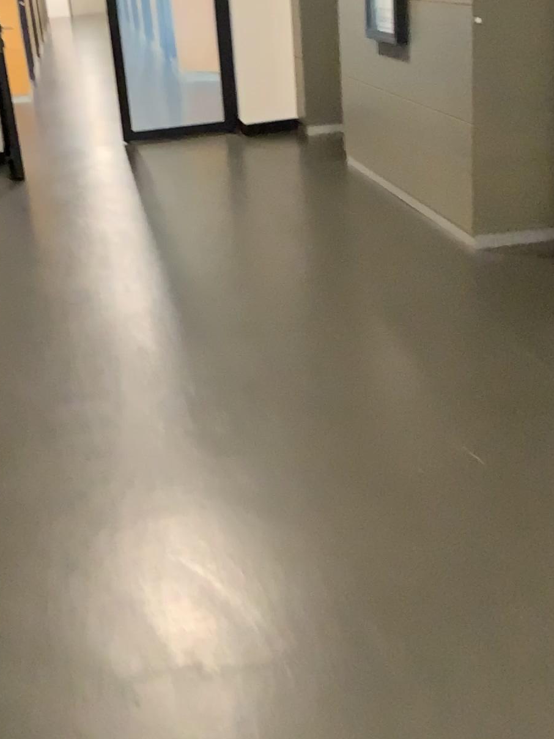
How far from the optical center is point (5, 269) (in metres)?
4.79

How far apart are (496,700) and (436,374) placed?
5.00 feet

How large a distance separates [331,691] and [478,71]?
2.99m

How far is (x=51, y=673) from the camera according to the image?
212 centimetres

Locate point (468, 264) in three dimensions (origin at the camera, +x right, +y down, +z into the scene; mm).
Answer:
(864, -474, 4422)

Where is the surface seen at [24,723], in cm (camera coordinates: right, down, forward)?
(-51, 70, 199)

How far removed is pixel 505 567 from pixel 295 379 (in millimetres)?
1225

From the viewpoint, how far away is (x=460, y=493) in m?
2.67

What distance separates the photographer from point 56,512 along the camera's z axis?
107 inches

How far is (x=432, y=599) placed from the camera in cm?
227

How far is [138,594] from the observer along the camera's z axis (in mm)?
2349

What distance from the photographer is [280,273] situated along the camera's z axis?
4427 millimetres

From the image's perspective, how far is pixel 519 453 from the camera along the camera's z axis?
2.86m

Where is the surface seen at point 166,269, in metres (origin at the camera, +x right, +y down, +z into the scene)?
(-0.53, -0.48, 4.59)

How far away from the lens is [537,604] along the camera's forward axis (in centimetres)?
224

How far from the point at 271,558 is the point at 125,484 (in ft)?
1.90
